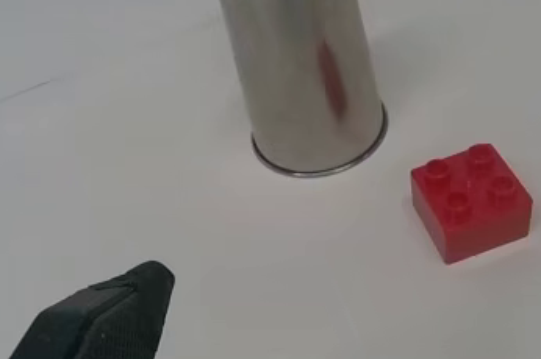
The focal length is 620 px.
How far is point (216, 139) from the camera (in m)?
0.27
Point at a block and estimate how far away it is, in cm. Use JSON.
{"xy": [469, 200], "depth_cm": 19.8}
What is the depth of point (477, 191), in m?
0.20
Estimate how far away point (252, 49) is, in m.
0.21
